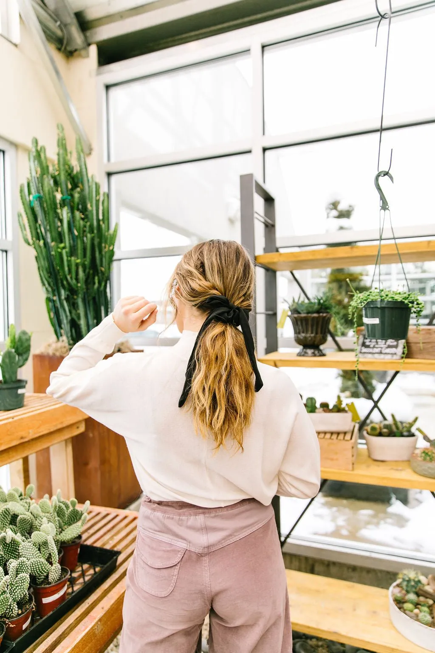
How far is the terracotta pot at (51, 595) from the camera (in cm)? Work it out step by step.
Endpoints: (34, 598), (70, 574)
Real span: about 13.3 cm
Apparent span = sqrt((70 - 34)^2 + (598 - 574)^2) = 43 px
Focal length: about 420 px
Depth = focal length * real span / apparent span = 420 * 13.3 / 43 = 129.9 cm
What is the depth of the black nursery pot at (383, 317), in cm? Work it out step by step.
Endpoints: (362, 319), (410, 319)
Real span: about 17.0 cm
Apparent span = 410 - 362 = 48 px
Depth = focal length * real span / apparent span = 420 * 17.0 / 48 = 148.8 cm
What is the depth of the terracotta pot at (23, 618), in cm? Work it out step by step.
Endpoints: (34, 605), (4, 636)
Real span: about 12.3 cm
Apparent span = sqrt((34 - 4)^2 + (636 - 605)^2) = 43 px
Depth = focal length * real span / apparent span = 420 * 12.3 / 43 = 120.1 cm
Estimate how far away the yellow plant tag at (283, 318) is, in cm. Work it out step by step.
Endpoints: (286, 309), (279, 328)
Real span: about 10.3 cm
Apparent span = sqrt((286 - 279)^2 + (328 - 309)^2) = 20 px
Depth = focal length * real span / apparent span = 420 * 10.3 / 20 = 216.3 cm
